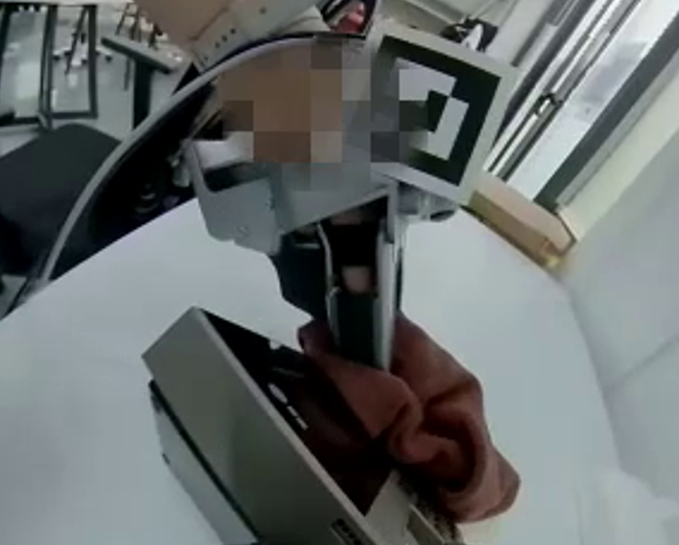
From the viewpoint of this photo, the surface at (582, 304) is 0.657 metres away.
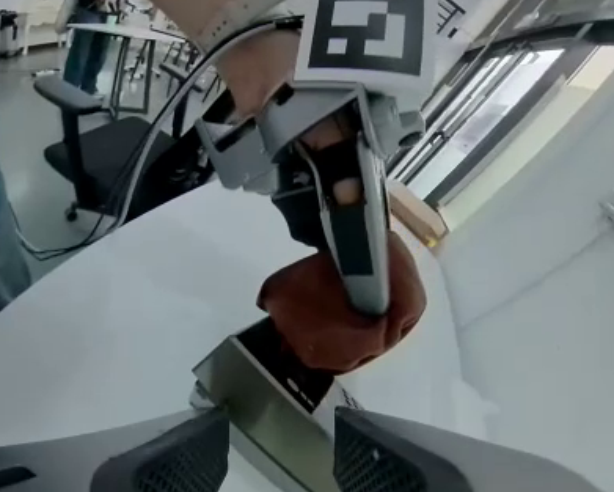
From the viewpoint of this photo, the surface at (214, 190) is 0.319 metres away.
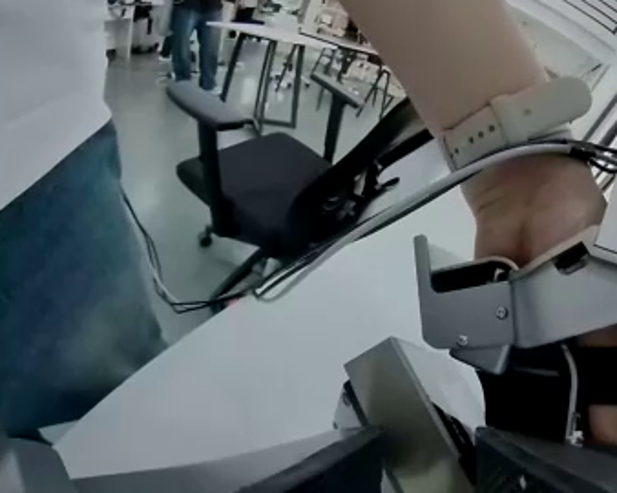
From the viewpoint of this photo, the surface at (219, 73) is 2.587 metres away.
